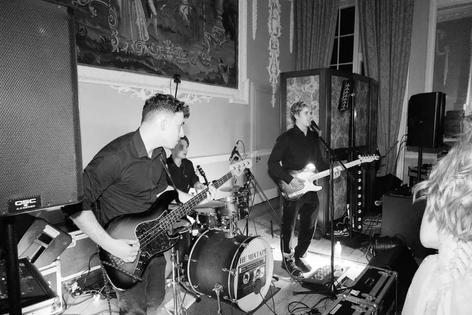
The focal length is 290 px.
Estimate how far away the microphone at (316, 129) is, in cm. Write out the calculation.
Opposite edges: (310, 122), (321, 136)
Physical size across the view ≈ 17.6 cm
Size in the image = √((321 − 310)² + (136 − 122)²) = 18 px
Distance = focal length × physical size ÷ size in the image = 290 × 17.6 ÷ 18 = 283.6 cm
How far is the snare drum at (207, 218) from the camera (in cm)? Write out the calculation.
Opposite edges: (196, 218), (217, 218)
Physical size across the view ≈ 22.1 cm
Size in the image = 217 − 196 = 21 px
Distance = focal length × physical size ÷ size in the image = 290 × 22.1 ÷ 21 = 305.2 cm
